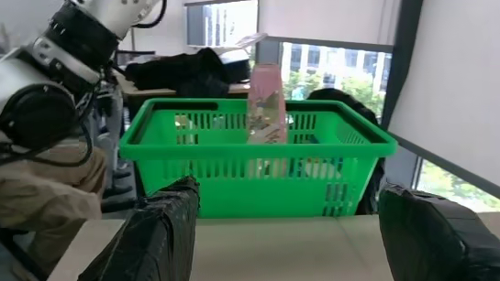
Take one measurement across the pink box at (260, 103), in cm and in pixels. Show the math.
Real size ≈ 6.5 cm
Edge pixels: (248, 103), (284, 103)
Size in the image = 284 - 248 = 36 px
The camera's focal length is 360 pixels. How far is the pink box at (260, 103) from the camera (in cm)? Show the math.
Distance = focal length × real size / size in the image = 360 × 6.5 / 36 = 65.0 cm
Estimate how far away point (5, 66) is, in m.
0.31
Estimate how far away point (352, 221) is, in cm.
54.7
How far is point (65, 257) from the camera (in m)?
0.40
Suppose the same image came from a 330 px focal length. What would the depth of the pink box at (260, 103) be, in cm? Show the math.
Distance = focal length × real size / size in the image = 330 × 6.5 / 36 = 59.6 cm
